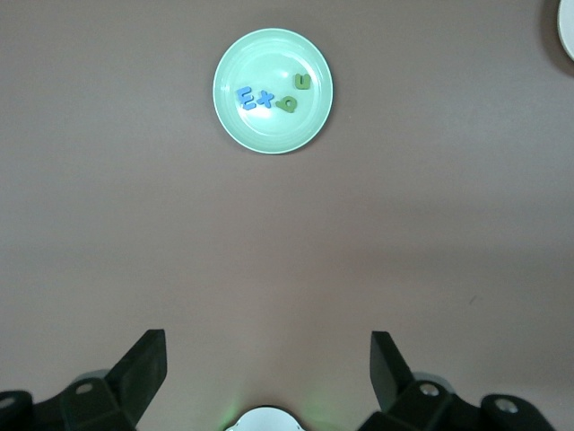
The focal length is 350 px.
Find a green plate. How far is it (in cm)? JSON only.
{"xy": [273, 81], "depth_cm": 59.0}
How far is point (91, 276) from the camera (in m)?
0.67
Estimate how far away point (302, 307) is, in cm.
66.7
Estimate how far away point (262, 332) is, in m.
0.68
